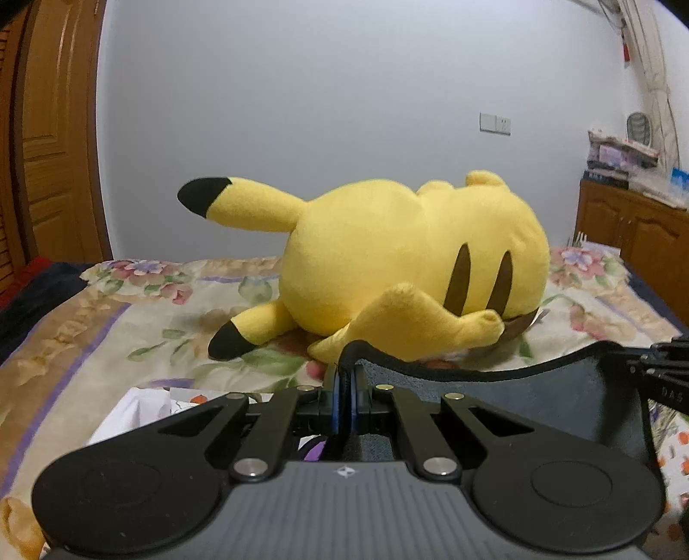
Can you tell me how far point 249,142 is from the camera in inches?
49.17

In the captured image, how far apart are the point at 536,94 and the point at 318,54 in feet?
3.562

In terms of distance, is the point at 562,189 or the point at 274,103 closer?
the point at 274,103

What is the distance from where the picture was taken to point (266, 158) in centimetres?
128.8

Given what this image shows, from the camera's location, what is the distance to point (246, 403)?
89mm

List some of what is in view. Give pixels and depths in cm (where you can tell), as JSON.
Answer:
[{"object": "wooden cabinet", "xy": [636, 231]}, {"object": "dark grey towel", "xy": [508, 400], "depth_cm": 20.1}, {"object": "large yellow plush toy", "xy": [412, 262], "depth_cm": 36.3}, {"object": "floral bedspread", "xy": [128, 319], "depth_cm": 45.6}]

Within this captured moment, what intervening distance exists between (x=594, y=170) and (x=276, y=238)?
1.715 meters

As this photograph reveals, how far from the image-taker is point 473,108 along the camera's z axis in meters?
1.217

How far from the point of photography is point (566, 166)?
1.321 m

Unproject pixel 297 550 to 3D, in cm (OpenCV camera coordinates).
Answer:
(-0.8, 3.9, 3.7)

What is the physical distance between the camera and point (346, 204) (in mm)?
377

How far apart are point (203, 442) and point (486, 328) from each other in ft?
1.127

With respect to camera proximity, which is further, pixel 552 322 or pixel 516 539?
pixel 552 322

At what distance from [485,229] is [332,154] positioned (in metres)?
1.095

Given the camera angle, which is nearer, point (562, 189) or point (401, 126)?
point (401, 126)

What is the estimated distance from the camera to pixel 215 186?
353mm

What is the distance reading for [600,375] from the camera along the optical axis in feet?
0.659

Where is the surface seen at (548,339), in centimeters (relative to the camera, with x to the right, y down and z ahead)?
(32.4, 6.6, 44.0)
